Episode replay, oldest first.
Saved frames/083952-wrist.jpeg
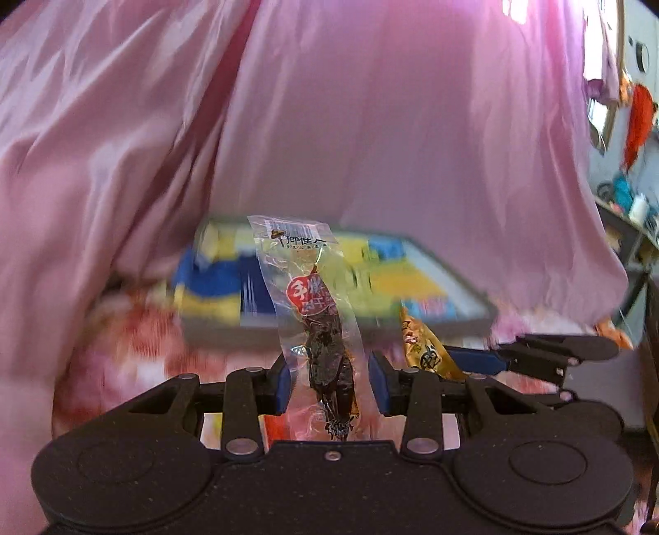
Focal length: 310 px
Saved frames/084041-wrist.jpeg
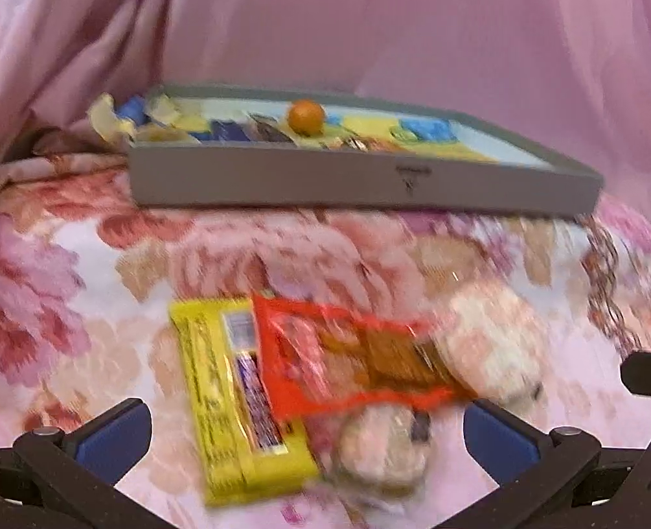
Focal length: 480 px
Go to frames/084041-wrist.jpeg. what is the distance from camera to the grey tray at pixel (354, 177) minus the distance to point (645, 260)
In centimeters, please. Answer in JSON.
{"value_cm": -9.5}
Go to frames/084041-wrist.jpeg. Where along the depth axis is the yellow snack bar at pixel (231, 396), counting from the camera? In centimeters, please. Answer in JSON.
{"value_cm": 21.6}
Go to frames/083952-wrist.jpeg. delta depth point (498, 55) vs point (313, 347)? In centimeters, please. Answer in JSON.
{"value_cm": 27.4}
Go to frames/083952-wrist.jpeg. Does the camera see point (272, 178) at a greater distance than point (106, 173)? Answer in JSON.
{"value": true}
